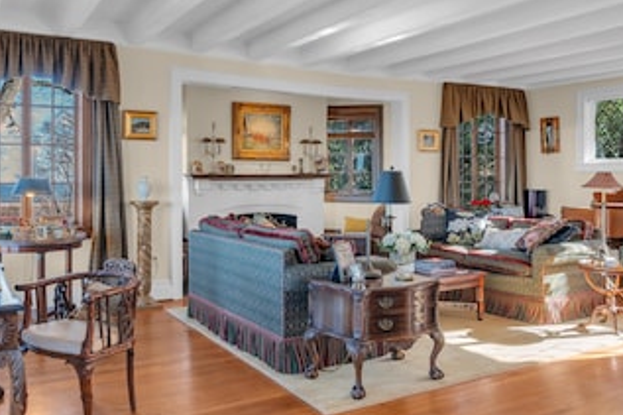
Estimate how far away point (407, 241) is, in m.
4.051
